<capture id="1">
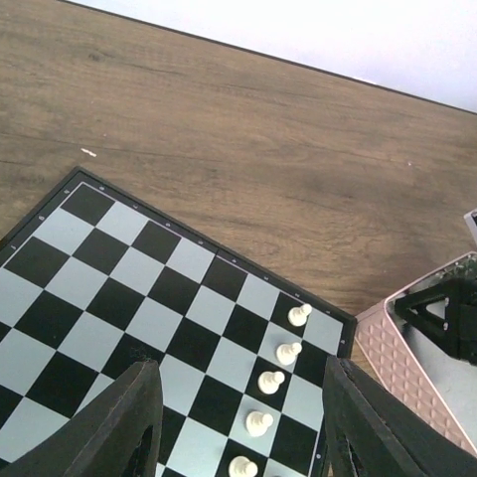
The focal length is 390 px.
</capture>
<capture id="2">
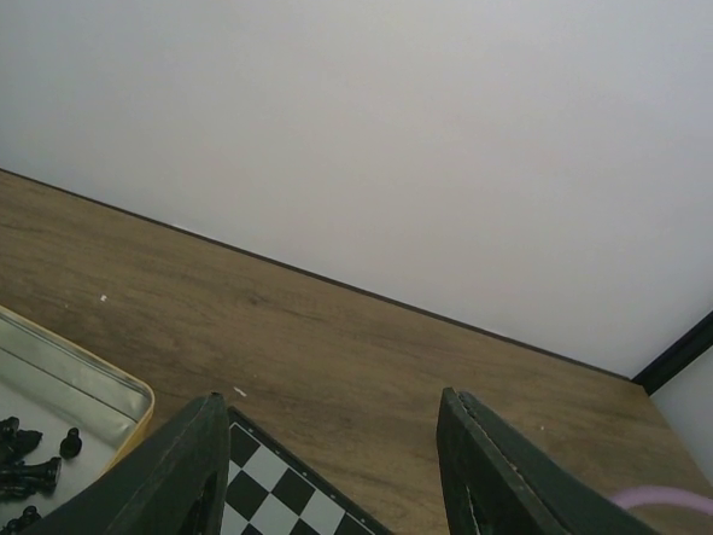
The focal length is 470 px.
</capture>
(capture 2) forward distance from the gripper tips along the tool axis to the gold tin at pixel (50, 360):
25 centimetres.
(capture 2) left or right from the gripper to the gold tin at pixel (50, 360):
Left.
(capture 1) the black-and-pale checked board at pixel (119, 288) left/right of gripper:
Left.
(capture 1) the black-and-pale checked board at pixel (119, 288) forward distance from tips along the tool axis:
18 centimetres.
